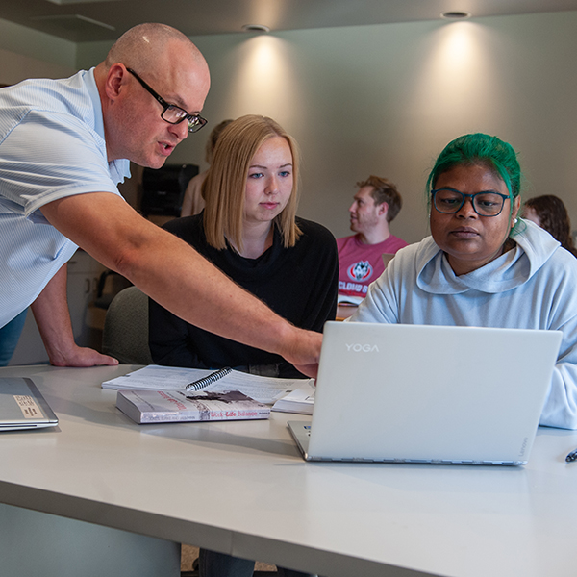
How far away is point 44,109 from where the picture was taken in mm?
1169

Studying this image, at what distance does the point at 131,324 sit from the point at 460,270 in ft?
3.59

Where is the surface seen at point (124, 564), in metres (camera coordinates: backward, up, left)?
(-1.17, -0.52, 0.31)

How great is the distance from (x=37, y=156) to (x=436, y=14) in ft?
13.3

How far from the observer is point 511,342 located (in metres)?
0.90

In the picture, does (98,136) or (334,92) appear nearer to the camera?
(98,136)

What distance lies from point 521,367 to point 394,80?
4.15m

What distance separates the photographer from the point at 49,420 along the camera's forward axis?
1.03m

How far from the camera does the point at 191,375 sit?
1.52m

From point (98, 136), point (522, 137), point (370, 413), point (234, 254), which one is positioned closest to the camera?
point (370, 413)

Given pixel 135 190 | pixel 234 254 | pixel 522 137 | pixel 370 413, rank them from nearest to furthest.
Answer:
pixel 370 413 → pixel 234 254 → pixel 522 137 → pixel 135 190

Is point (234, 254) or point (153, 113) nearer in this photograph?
point (153, 113)

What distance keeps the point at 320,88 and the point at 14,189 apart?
4077 millimetres

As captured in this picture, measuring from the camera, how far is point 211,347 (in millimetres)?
1861

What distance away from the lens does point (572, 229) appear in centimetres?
423

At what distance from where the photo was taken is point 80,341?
17.8 ft

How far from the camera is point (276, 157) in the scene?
2.00 metres

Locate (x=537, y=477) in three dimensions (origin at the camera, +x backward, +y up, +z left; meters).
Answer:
(-0.95, -0.29, -0.38)

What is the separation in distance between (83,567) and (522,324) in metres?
1.04

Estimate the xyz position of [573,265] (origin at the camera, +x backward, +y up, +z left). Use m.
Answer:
(-1.40, 0.05, -0.65)

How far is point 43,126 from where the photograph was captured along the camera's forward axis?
1.14 metres

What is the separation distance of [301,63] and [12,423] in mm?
4471
